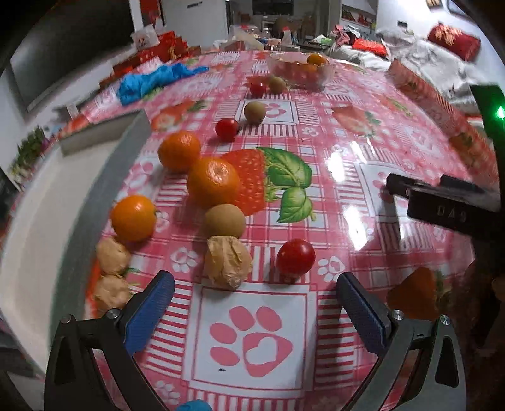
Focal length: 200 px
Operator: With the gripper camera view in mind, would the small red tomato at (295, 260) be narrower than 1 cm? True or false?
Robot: False
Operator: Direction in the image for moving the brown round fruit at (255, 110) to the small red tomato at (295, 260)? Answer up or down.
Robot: Down
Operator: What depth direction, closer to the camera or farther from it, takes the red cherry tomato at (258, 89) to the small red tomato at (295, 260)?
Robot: Closer
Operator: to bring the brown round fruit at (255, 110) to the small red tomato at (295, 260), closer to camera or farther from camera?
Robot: Closer
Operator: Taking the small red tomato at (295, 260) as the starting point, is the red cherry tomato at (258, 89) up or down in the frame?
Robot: Up
